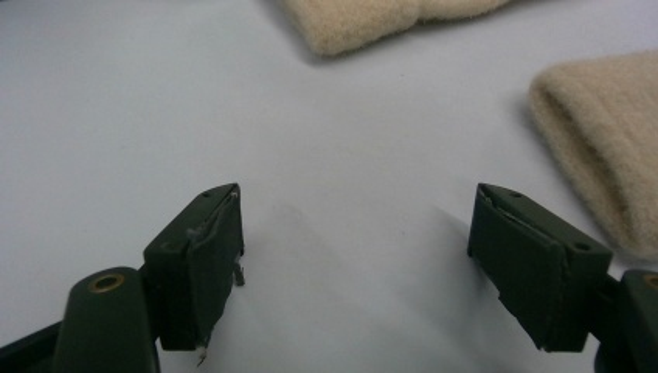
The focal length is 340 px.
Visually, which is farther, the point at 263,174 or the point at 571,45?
the point at 571,45

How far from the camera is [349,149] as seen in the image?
0.410ft

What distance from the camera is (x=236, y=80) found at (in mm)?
143

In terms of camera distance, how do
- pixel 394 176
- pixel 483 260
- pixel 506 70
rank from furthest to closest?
pixel 506 70
pixel 394 176
pixel 483 260

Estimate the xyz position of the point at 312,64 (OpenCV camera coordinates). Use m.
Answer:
(-0.007, -0.053, 0.147)

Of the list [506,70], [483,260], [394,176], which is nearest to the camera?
[483,260]

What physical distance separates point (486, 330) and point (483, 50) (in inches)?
4.74

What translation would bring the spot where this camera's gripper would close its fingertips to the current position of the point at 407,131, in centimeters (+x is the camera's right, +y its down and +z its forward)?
(2.1, -2.8, 1.7)

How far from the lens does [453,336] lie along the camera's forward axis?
9.4 cm

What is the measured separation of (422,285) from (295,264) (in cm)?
3.9

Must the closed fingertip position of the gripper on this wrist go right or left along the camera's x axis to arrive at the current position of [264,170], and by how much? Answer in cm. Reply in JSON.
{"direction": "left", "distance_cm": 3.2}

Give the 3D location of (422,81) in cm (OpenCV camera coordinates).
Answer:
(4.0, -4.4, 14.2)

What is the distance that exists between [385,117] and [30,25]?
179 millimetres

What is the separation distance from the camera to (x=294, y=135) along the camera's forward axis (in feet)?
0.421

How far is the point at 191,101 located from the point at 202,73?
16mm

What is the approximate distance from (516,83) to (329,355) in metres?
0.130

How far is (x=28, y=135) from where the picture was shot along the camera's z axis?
0.129 meters

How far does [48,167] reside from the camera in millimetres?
122

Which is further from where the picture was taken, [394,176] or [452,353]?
[394,176]

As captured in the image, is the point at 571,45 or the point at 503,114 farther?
the point at 571,45

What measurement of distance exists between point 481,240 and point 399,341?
36 mm

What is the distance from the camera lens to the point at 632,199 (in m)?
0.096

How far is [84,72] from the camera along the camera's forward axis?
0.147 metres

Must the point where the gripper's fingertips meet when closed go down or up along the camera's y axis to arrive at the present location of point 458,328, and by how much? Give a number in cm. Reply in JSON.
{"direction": "down", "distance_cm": 3.4}

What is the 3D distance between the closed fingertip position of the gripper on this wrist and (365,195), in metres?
0.006

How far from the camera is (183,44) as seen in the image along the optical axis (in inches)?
6.12

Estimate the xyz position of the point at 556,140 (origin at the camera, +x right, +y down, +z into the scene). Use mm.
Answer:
(81, -16, 119)
